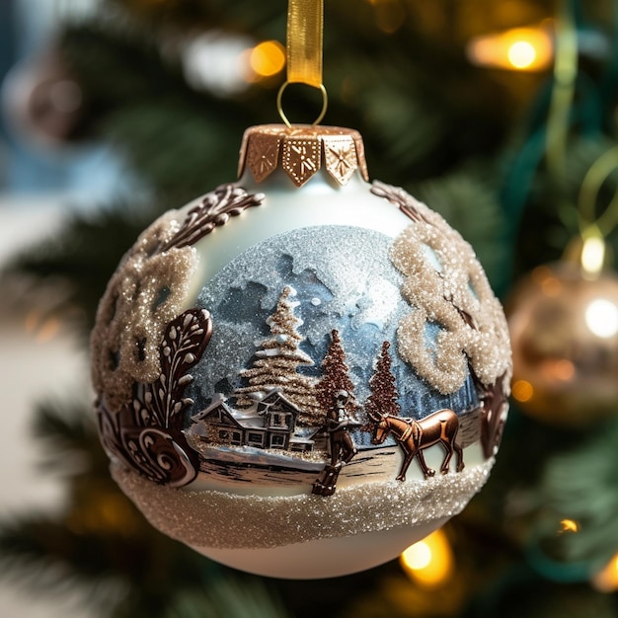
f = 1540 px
[request] What depth would a depth sensor at the camera report for the gold metal ornament cap seen at (302,152)? No need to be exact.
[reply] Around 30 cm
[request] how far away is the brown horse seen at (422,438) from the camera in this shot
No need to be exact.
[reply] Around 28 cm
[request] Tell me the distance from the viewpoint to the standing figure in scene seen at (337,444). No need to be exact.
[reply] Around 28 cm
[request] Report the depth value at pixel (179,288). No need to be exact.
[reply] Around 29 cm
[request] Say how far the brown horse seen at (422,438) is from the christmas ornament ball seen at (301,366). No need to be exact.
[reply] Around 3 cm
[request] Tell me the distance from the viewpoint to pixel (478,411). No need to be exact.
[reply] Around 30 cm
